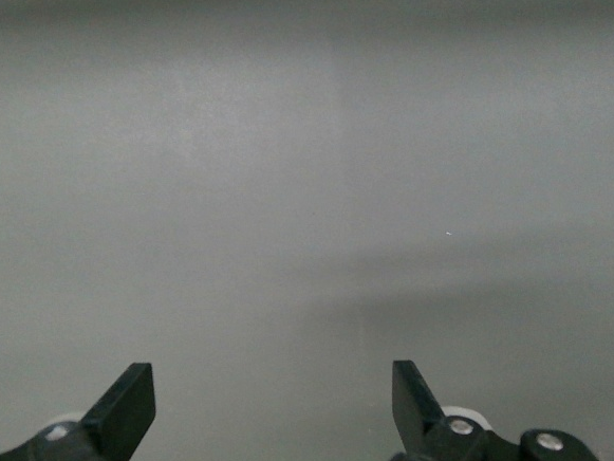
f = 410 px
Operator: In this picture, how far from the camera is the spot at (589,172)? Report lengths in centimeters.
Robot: 57.3 centimetres.
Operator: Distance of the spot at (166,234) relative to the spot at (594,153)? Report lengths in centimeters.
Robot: 60.5 centimetres.
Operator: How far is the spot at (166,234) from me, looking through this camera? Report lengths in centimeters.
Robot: 57.1 centimetres.
